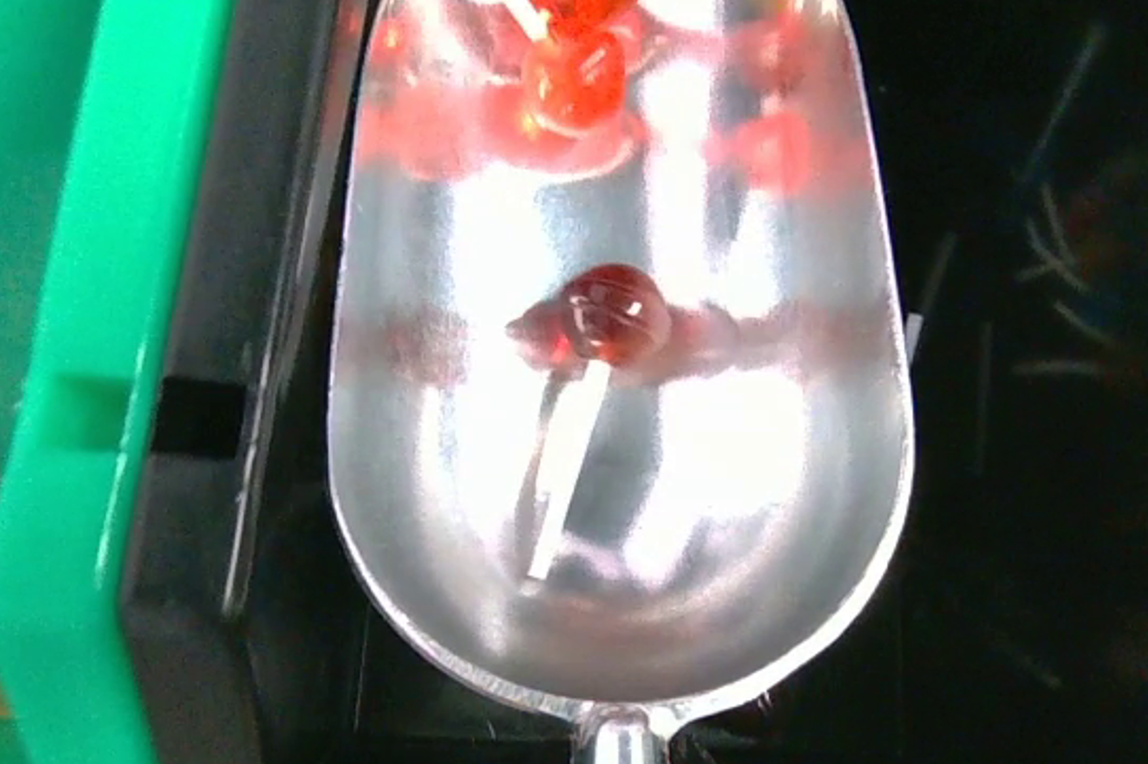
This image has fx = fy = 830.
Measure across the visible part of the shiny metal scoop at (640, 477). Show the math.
Actual size: about 5.6 cm
Edge pixels: (331, 477), (909, 477)
Apparent size = 909 - 331 = 578 px
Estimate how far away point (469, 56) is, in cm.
10.2
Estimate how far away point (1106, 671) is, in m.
0.112
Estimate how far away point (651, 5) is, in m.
0.107
